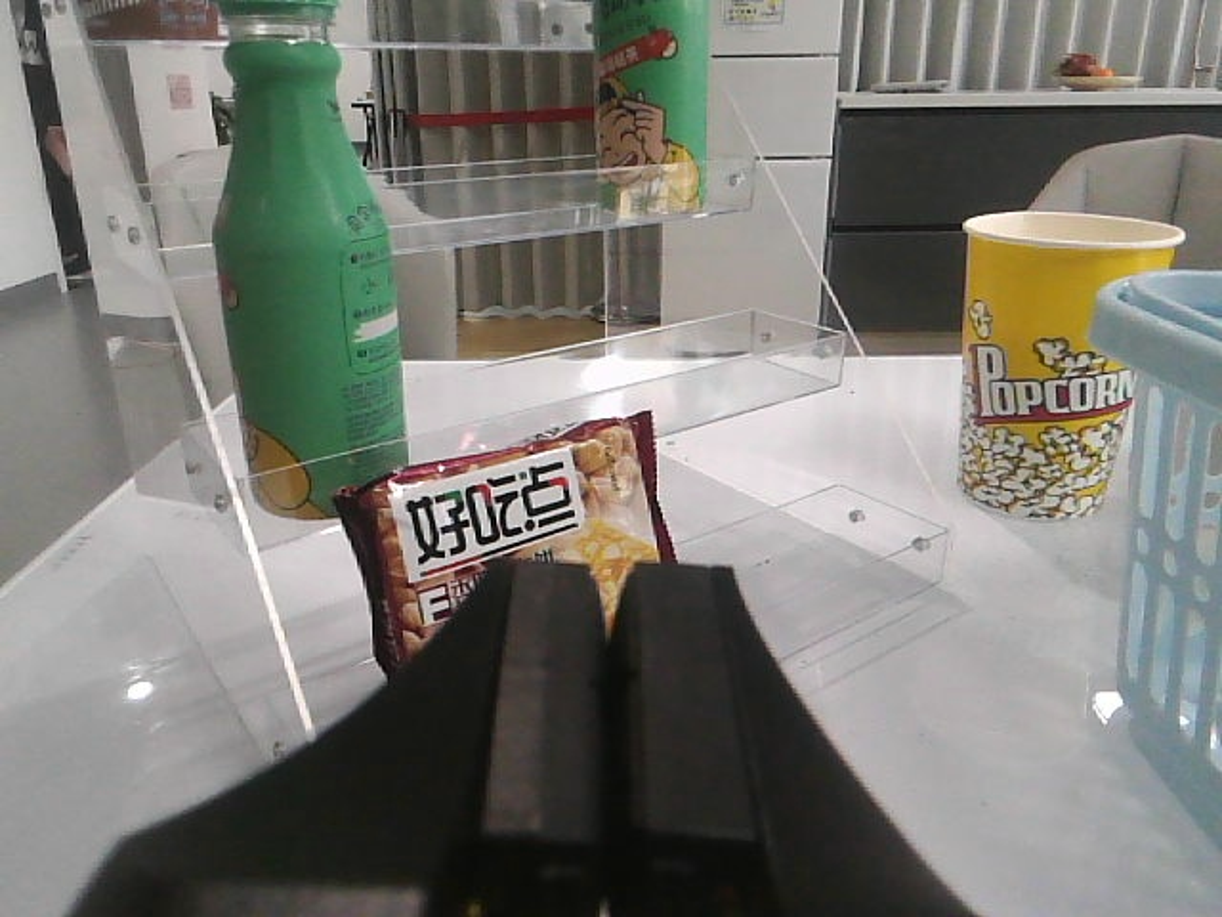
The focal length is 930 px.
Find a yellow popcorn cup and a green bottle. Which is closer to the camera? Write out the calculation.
Yellow popcorn cup: pixel (1045, 400), depth ≈ 55.9 cm
Green bottle: pixel (298, 234), depth ≈ 34.3 cm
Comparison: 34.3 < 55.9
Closer to the camera: green bottle
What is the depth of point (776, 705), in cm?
8.7
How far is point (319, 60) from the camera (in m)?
0.338
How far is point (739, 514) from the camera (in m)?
0.610
